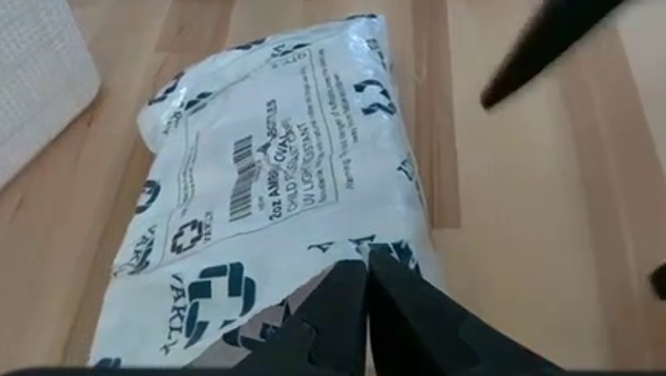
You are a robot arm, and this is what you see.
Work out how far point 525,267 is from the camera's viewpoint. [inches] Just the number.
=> 8.2
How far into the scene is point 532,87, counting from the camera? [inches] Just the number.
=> 10.1
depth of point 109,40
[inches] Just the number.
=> 12.3
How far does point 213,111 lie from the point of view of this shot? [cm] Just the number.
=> 22.4
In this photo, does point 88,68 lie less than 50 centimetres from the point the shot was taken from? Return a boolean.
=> true
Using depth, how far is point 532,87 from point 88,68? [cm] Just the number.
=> 23.8
